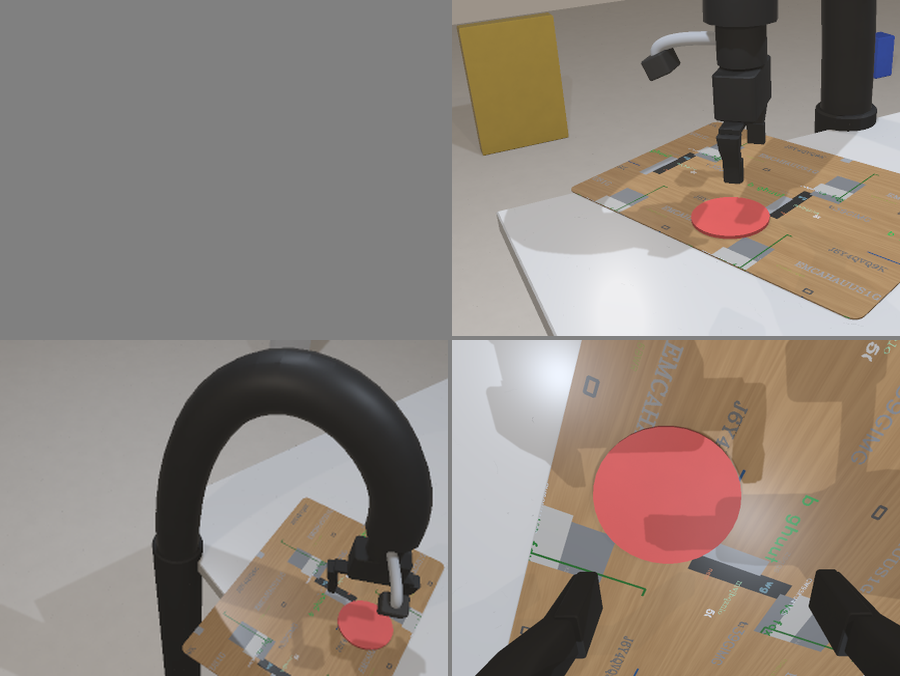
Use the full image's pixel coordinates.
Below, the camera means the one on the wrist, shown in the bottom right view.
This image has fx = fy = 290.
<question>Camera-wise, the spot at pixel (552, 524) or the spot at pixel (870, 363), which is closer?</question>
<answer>The closer one is the spot at pixel (870, 363).</answer>
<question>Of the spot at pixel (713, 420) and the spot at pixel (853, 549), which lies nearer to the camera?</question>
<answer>That would be the spot at pixel (713, 420).</answer>
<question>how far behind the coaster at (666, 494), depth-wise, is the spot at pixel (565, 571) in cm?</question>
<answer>Looks like 2.8cm.</answer>
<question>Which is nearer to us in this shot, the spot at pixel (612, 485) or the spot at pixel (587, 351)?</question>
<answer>The spot at pixel (587, 351) is nearer the lens.</answer>
